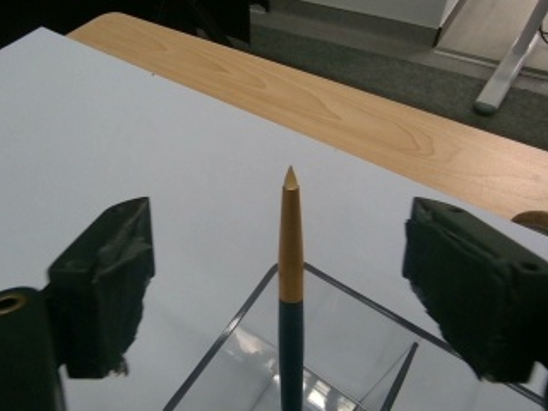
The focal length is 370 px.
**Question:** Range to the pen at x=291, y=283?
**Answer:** Approximately 10.6 cm.

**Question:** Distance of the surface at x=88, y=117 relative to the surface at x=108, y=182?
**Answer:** Straight line: 8.7 cm.

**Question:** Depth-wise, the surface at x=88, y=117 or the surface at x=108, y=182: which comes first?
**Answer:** The surface at x=108, y=182 is closer to the camera.

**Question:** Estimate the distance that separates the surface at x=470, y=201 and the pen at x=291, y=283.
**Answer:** Estimated: 22.0 cm.

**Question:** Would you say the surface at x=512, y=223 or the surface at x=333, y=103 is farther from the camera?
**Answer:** Farther: the surface at x=333, y=103

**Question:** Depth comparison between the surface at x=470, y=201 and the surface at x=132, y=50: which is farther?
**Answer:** That would be the surface at x=132, y=50.

